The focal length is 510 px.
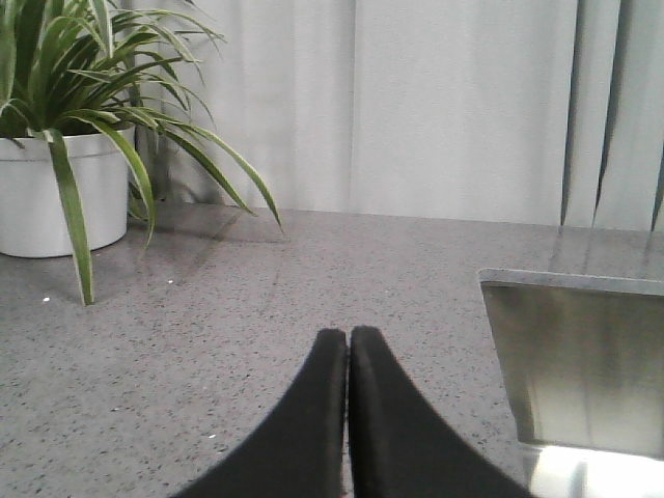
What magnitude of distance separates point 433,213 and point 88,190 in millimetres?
436

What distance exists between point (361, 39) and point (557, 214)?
1.128 feet

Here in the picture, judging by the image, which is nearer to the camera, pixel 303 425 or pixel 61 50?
pixel 303 425

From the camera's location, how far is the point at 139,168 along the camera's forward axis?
18.22 inches

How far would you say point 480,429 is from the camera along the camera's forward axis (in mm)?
303

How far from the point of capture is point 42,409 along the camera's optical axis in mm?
315

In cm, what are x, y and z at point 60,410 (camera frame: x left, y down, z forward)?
(15.6, 11.1, 31.4)

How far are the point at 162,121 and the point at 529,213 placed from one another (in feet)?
1.574

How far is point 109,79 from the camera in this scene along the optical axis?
0.516 meters

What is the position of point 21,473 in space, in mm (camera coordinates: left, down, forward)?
(153, 127, 265)

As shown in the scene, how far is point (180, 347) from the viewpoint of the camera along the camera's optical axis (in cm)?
38.4

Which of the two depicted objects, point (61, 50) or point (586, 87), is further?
point (586, 87)

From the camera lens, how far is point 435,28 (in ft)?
2.128

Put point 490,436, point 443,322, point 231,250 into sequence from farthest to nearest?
point 231,250
point 443,322
point 490,436

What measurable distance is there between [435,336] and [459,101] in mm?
375

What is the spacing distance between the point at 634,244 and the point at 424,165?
267 mm

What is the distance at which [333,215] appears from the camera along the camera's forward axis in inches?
28.31

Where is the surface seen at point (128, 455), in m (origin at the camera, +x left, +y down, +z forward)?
(0.102, 0.123, 0.278)

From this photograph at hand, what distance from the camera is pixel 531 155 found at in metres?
0.667

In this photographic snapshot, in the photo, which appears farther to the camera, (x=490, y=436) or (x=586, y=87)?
(x=586, y=87)

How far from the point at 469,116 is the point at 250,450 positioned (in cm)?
65.9

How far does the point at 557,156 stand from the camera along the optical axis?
0.659 meters

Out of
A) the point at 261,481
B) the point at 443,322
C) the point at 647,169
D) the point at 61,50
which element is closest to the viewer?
the point at 261,481
